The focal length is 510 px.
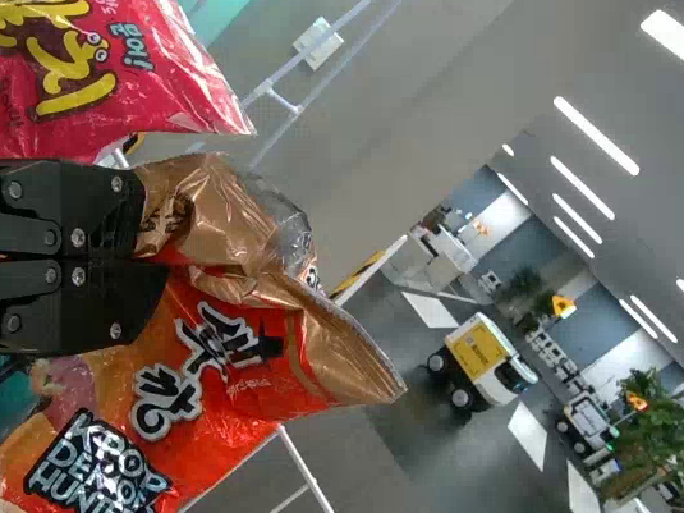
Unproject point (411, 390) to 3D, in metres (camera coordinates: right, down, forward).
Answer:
(0.541, 1.060, 3.986)

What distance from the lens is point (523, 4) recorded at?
4.137ft

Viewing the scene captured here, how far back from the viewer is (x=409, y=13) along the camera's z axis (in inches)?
52.46

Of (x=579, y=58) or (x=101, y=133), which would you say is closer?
(x=101, y=133)

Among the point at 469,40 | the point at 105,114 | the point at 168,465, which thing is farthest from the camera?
the point at 469,40

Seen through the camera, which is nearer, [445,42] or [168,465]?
[168,465]

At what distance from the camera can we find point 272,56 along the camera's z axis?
1.509 metres

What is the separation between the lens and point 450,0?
128.9cm

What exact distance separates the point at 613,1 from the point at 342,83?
87.3 centimetres

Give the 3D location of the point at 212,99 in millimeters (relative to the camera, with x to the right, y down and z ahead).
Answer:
(-68, -84, 265)

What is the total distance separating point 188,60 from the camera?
0.880 feet

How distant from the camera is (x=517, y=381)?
13.755ft

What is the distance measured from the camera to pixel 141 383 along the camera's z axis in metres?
0.169

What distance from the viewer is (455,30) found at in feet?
4.184

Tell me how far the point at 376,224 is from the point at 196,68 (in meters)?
1.530

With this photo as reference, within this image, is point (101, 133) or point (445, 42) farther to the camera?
point (445, 42)

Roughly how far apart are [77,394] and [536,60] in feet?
5.419

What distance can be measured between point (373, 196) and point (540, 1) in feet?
2.271

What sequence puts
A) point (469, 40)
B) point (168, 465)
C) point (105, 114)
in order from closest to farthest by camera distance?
point (168, 465)
point (105, 114)
point (469, 40)

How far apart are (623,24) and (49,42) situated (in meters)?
1.920

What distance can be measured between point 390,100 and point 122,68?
1.159 meters

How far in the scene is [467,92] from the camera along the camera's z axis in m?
1.438

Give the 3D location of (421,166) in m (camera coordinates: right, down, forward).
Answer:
(0.255, -0.291, 1.635)
